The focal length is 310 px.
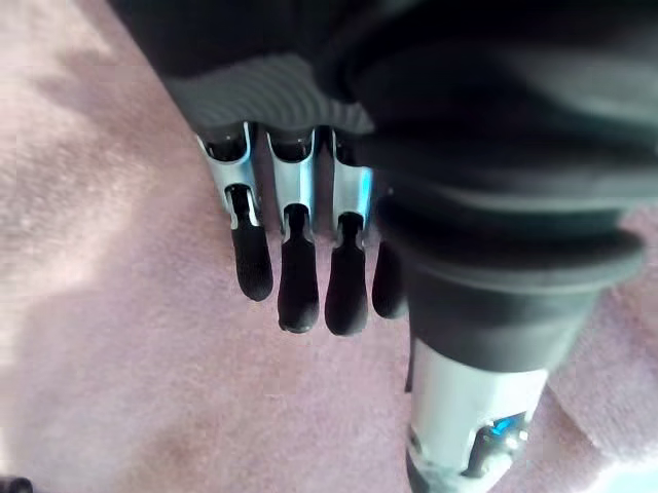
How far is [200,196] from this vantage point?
131 mm

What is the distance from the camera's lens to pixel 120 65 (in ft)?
0.380

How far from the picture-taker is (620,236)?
2.37 inches

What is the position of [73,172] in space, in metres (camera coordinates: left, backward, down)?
(0.103, -0.123, -0.034)

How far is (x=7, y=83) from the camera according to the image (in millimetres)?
111

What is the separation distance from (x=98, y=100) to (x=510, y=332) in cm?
15.7

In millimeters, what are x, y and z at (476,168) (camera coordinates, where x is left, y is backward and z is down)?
(-24, -54, -15)

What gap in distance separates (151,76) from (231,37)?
0.252ft

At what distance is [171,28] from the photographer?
0.064m

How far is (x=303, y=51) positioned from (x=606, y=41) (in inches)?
1.97

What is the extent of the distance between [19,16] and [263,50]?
0.364 ft

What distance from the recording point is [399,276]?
124mm

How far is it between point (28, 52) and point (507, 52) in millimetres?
155

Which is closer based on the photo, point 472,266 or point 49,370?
point 472,266

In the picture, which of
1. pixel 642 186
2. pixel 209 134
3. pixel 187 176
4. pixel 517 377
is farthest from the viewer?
pixel 187 176

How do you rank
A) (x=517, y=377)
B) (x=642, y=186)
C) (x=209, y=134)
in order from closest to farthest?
1. (x=642, y=186)
2. (x=517, y=377)
3. (x=209, y=134)

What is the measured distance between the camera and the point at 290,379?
15.6cm

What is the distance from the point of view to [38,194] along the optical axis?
122mm

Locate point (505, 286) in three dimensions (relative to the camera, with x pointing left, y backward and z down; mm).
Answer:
(-34, -64, 6)

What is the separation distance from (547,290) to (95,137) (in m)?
0.156

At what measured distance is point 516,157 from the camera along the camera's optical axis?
51mm

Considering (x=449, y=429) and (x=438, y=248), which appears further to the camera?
(x=449, y=429)

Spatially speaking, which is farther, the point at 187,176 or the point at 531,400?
the point at 187,176
